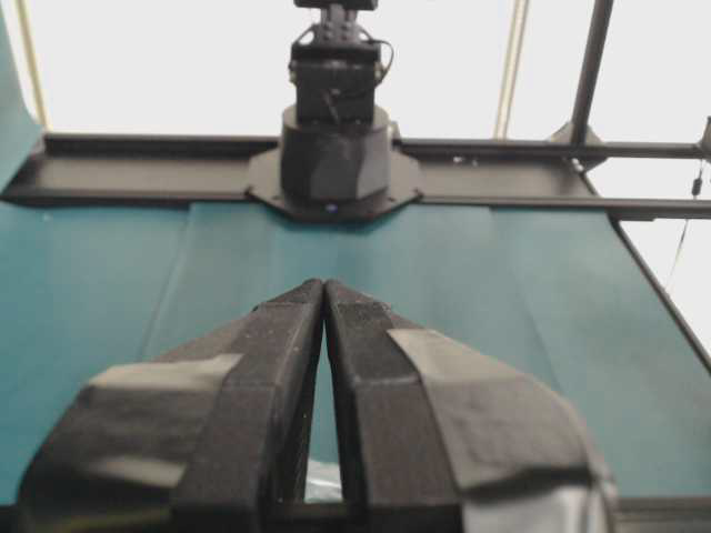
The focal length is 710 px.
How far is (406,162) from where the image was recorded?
0.854 meters

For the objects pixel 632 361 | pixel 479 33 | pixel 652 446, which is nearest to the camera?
pixel 652 446

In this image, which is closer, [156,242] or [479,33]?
[156,242]

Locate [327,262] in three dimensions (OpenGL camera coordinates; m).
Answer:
(-0.015, -0.001, -0.679)

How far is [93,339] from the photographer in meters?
0.578

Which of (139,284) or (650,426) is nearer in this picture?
(650,426)

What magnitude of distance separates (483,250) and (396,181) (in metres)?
0.154

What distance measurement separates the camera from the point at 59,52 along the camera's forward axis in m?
1.159

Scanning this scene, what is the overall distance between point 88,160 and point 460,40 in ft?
1.942

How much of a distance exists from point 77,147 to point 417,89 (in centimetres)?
54.2

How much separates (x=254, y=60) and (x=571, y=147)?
53.2 cm

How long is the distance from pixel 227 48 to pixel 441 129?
37.7 cm

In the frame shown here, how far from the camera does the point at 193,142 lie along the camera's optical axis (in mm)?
909

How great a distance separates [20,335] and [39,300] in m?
0.052

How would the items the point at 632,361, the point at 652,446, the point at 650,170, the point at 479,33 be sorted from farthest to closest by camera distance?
the point at 479,33 > the point at 650,170 > the point at 632,361 > the point at 652,446

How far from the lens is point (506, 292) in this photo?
637 mm

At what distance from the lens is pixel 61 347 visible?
0.569 metres

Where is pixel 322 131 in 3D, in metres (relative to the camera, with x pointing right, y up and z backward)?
(-0.020, 0.132, -0.716)

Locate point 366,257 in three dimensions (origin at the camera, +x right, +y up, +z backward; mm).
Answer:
(23, 5, -688)

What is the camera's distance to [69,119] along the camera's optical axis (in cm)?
122.3

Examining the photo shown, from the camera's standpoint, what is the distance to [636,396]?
0.522m

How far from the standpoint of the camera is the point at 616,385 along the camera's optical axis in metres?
0.532
